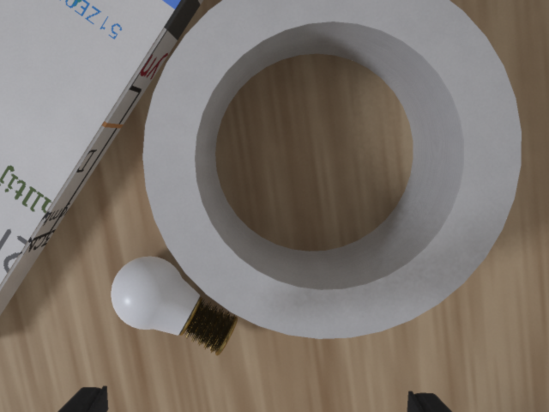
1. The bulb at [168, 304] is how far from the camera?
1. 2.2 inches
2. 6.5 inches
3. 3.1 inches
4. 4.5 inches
2.
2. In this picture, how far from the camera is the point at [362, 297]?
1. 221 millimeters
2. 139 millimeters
2.
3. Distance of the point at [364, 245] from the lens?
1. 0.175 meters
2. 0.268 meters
1.
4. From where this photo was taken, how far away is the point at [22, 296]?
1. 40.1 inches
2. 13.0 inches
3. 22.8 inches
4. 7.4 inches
4.
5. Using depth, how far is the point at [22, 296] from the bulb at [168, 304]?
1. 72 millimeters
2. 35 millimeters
1.
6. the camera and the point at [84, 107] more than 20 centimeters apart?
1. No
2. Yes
1.
